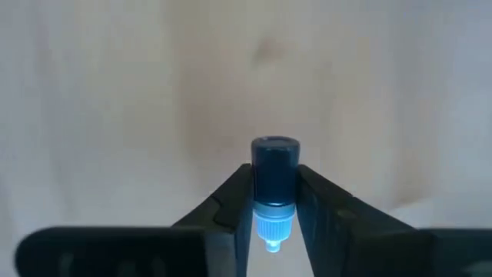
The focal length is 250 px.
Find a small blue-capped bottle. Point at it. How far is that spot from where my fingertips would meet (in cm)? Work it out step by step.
Where the fingertips would meet: pixel (269, 181), depth ≈ 10.9 cm
Small blue-capped bottle: pixel (274, 149), depth ≈ 9.2 cm
Forward = object depth - fingertip depth = 9.2 - 10.9 = -1.7 cm
Right of the fingertips ≈ 0.0 cm
Down from the fingertips ≈ -1.5 cm
Distance = √(forward² + right² + down²) = √((-1.7)² + 0.0² + (-1.5)²) = 2.3 cm
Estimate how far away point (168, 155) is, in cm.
14.0
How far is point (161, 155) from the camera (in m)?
0.139
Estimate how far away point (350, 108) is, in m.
0.161
